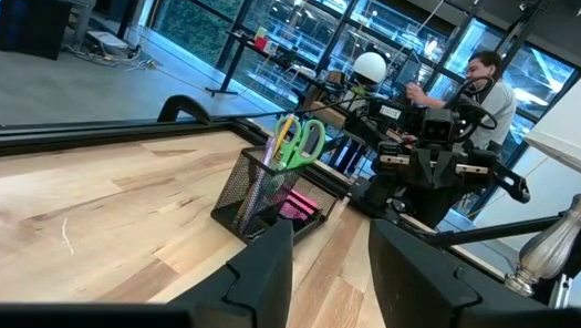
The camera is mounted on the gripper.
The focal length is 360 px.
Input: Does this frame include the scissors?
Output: Yes
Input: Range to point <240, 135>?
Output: About 0.84 m
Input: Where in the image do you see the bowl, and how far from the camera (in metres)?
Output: I'd need a view that shows the bowl, and this one doesn't.
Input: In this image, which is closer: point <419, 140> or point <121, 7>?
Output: Point <419, 140>
